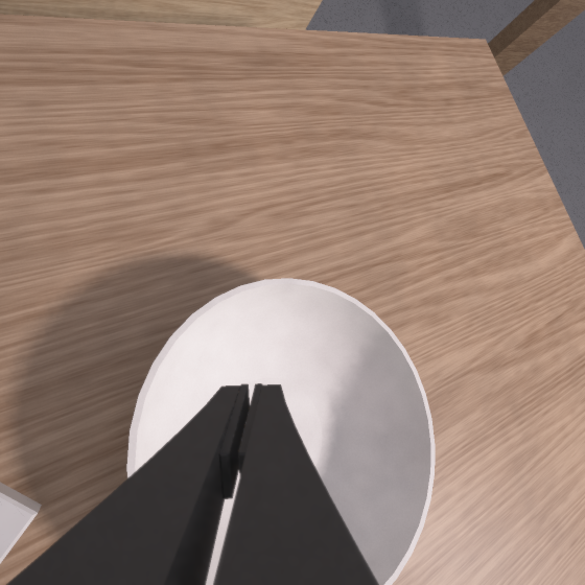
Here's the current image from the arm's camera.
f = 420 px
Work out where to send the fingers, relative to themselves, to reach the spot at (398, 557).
The end effector reaches the spot at (398, 557) with its fingertips after moving 7 cm to the right, 11 cm down and 5 cm forward.
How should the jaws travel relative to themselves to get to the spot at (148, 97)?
From the current fingertip position, the spot at (148, 97) is reached by moving 8 cm to the left, 13 cm up and 16 cm forward.
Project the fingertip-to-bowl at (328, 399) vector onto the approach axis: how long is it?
For the fingertips to be even with the bowl, the arm must advance 12 cm.
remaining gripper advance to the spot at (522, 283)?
The along-axis distance from the fingertips to the spot at (522, 283) works out to 26 cm.
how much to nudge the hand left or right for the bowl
Measured left/right from the fingertips, the bowl sits 3 cm to the right.
